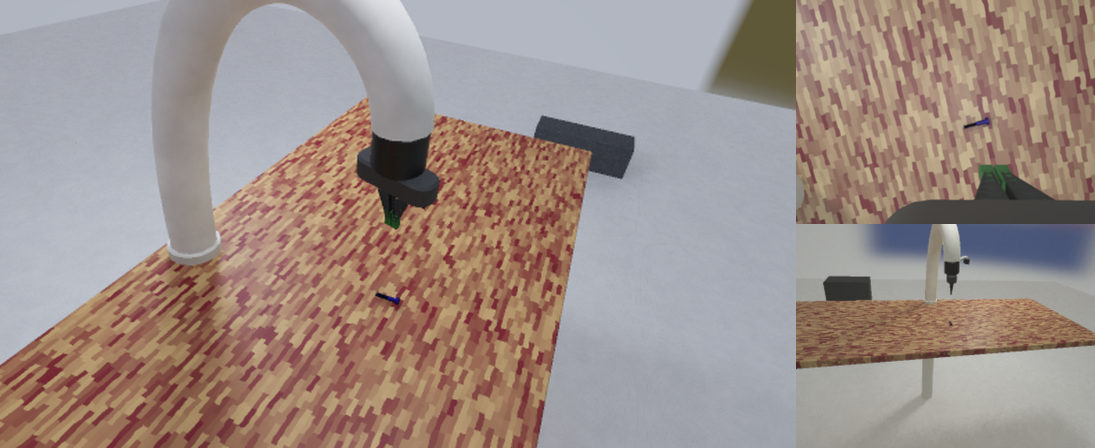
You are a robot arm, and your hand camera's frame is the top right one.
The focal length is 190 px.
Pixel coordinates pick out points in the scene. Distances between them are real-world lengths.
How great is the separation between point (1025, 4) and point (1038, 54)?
78mm

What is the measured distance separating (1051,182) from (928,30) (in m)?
0.31

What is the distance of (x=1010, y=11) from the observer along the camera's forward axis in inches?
11.35

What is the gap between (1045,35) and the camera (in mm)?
287

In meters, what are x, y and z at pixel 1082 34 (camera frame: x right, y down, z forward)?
(0.206, -0.117, 0.282)

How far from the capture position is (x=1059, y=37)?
0.29 metres

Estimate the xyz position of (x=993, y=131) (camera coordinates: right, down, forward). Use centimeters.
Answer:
(7.7, 3.2, 31.0)

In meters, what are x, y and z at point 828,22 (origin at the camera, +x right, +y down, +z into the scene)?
(-0.184, -0.142, 0.315)

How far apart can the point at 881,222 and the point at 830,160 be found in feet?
0.46

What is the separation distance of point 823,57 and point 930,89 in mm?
181

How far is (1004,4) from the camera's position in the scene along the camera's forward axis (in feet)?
0.94

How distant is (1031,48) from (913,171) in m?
0.27

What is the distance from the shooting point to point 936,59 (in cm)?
30.6

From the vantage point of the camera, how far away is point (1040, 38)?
28.8 centimetres

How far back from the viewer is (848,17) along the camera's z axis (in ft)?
1.02

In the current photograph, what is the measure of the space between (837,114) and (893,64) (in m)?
0.13

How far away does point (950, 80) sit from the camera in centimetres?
30.7

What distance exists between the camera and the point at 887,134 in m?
0.33
